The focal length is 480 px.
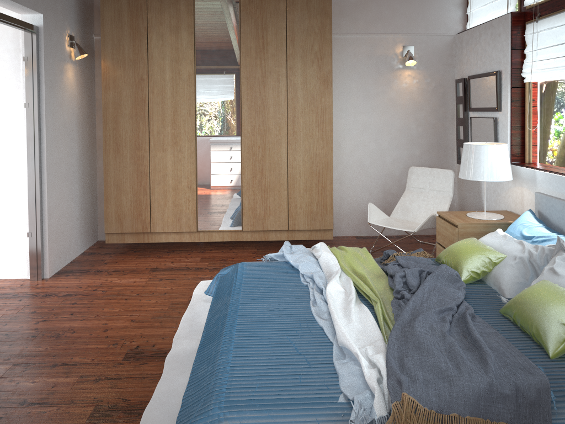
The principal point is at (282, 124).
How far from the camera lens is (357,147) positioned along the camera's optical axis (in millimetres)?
5258

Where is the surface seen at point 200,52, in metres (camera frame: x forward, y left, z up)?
(4.60, 0.78, 0.69)

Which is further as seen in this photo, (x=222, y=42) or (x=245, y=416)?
(x=222, y=42)

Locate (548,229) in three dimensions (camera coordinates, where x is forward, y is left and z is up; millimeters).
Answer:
(3276, -1812, -717)

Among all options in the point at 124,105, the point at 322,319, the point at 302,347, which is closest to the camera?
the point at 302,347

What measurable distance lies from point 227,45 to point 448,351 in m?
3.39

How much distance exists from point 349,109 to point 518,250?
8.55 feet

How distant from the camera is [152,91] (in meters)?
4.58

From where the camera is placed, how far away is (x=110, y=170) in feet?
15.0

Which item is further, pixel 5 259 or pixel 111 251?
pixel 111 251

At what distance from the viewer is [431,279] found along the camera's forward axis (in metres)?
2.55

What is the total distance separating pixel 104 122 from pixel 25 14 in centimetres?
116

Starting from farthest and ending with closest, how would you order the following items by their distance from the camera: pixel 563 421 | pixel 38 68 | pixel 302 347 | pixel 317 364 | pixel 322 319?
1. pixel 38 68
2. pixel 322 319
3. pixel 302 347
4. pixel 317 364
5. pixel 563 421

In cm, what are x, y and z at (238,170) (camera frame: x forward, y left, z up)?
(464, 42, -44)

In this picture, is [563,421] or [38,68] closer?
[563,421]

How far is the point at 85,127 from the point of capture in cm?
486

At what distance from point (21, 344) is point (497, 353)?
2.63 meters

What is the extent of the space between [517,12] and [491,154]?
129cm

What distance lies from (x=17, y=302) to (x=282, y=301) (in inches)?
83.1

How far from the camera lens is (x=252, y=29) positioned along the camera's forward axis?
4.59m

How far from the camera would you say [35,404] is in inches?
89.5

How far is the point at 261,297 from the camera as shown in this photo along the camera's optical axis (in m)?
2.77

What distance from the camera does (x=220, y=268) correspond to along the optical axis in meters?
4.24
